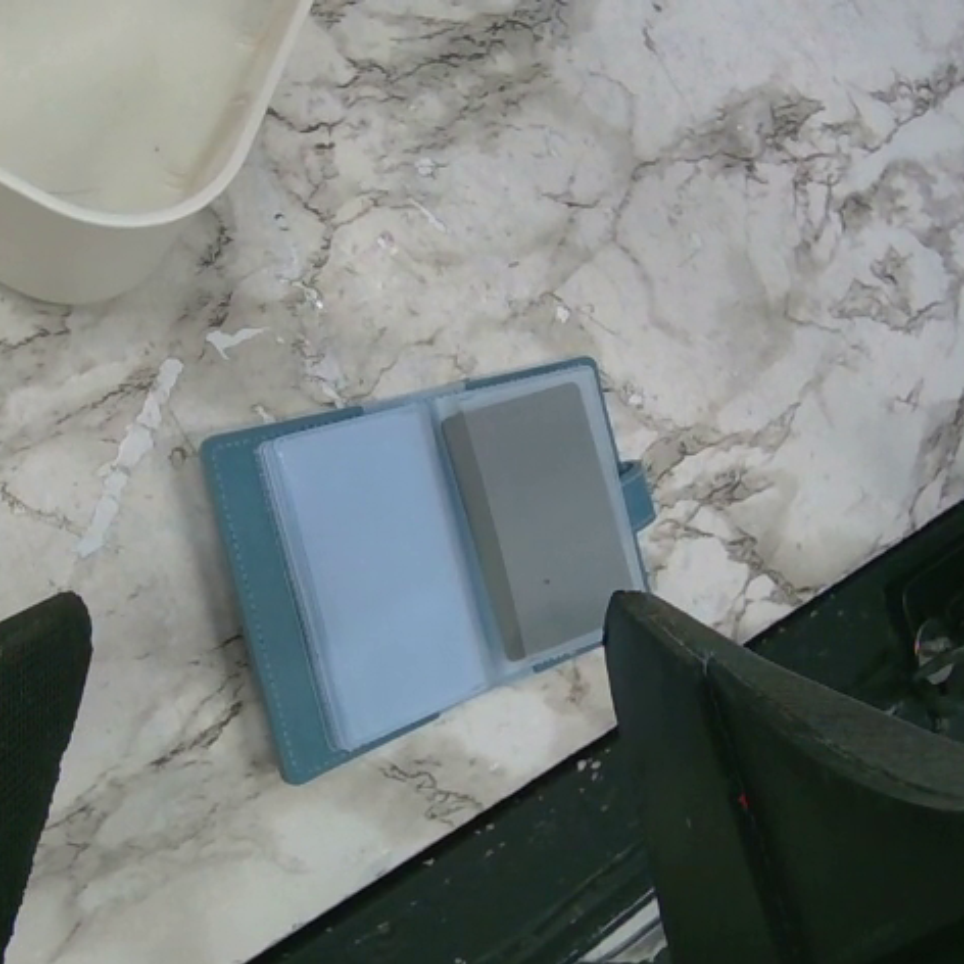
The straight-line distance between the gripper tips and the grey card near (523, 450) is 6.4 inches.
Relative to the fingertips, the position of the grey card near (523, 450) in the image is higher.
